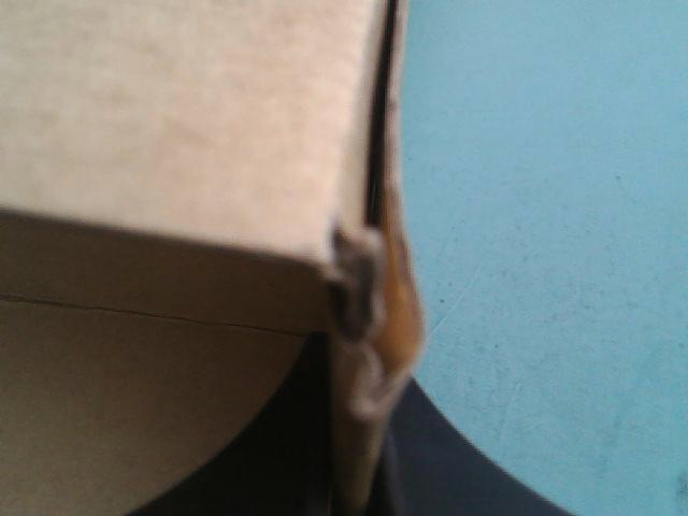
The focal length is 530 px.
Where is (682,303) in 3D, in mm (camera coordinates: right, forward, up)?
(157, 248, -33)

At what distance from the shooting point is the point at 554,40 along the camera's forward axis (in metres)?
0.32

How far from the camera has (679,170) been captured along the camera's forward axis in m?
0.28

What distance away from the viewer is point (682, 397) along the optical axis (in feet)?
0.75

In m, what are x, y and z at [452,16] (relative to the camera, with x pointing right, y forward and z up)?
(0.068, 0.329, 0.133)

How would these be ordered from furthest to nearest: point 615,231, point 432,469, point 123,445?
point 615,231
point 123,445
point 432,469

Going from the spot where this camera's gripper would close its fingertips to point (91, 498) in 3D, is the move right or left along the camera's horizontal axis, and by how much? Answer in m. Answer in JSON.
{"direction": "left", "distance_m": 0.099}

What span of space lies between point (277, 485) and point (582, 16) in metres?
0.35

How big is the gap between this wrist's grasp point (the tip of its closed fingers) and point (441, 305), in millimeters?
134

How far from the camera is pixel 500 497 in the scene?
0.06m

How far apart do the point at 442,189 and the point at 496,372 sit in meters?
0.10

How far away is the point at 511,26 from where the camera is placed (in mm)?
326

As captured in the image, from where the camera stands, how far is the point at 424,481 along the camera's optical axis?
0.218ft

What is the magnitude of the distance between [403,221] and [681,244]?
0.14 meters

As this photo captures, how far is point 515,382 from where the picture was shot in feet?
0.77

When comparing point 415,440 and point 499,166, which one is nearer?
point 415,440

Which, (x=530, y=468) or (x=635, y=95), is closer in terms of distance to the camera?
(x=530, y=468)

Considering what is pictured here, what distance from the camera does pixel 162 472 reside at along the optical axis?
212 mm

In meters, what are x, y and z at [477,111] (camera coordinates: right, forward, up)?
(0.076, 0.298, 0.068)

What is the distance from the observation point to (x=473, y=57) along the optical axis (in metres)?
0.32

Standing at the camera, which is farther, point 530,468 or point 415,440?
point 530,468

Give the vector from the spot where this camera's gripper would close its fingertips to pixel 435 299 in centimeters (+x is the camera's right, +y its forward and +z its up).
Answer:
(4.3, 12.8, 0.1)

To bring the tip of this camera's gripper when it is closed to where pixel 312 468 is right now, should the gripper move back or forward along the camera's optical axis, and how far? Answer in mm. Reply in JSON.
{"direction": "back", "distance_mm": 52}

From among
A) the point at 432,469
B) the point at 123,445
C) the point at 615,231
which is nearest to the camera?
the point at 432,469

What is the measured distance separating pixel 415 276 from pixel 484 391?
0.06m

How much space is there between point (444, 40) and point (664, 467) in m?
0.24

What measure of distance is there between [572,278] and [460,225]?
58 mm
